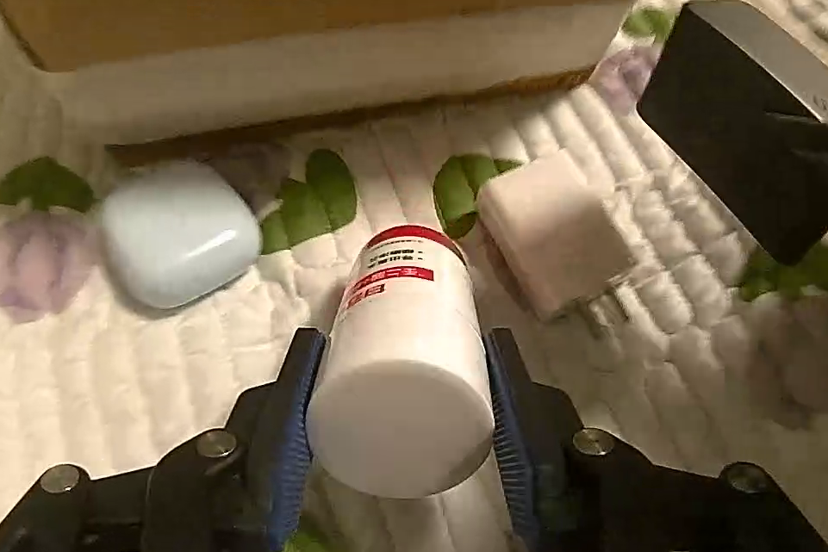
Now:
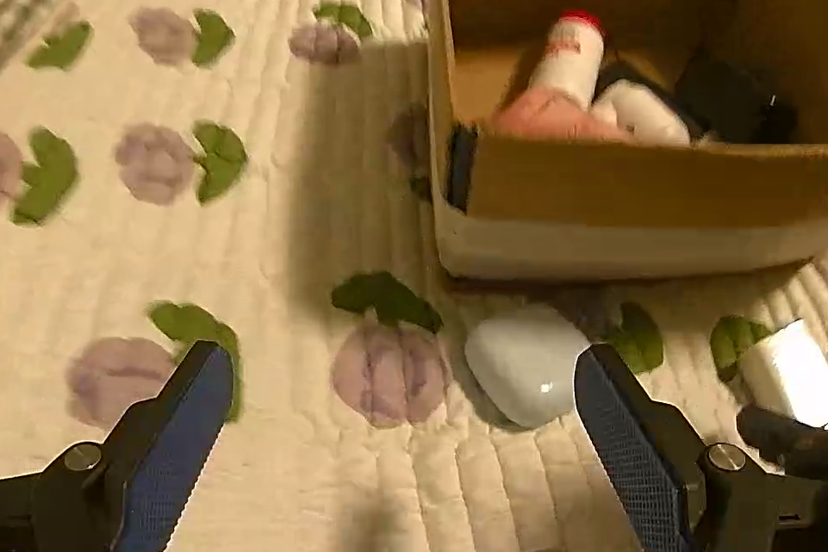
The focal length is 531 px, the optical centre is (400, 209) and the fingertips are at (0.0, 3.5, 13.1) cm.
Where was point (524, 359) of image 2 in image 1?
[147, 232]
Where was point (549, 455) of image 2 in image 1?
[189, 343]
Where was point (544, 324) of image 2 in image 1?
[178, 186]
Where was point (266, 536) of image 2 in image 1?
out of view
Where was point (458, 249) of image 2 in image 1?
[76, 114]
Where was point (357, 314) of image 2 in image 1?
[12, 207]
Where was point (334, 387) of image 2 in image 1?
out of view
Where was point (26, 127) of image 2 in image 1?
out of view
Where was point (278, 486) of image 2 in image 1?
out of view
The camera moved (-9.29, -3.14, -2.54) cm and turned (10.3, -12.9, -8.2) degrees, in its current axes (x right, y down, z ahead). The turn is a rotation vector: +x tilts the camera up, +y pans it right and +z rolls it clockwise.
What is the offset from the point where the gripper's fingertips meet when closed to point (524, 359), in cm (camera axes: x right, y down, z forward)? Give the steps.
Match in image 1: (147, 232)
Lens distortion: too large to triangulate
Depth by eye ~ 19.4 cm
Right of the camera ~ 4.8 cm
Down from the camera ~ 5.8 cm
Offset = (right, down, depth) - fingertips = (4.8, 5.8, 19.4) - (0.0, 3.5, 13.1) = (4.8, 2.3, 6.3) cm
Is that point where the fingertips would close? no
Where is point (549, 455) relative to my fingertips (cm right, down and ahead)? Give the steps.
Match in image 1: (189, 343)
Lens distortion: too large to triangulate
Depth by eye ~ 18.1 cm
Right of the camera ~ 5.7 cm
Down from the camera ~ 9.4 cm
Offset = (right, down, depth) - fingertips = (5.7, 9.4, 18.1) - (0.0, 3.5, 13.1) = (5.7, 5.9, 5.0) cm
Is that point where the fingertips would close? no
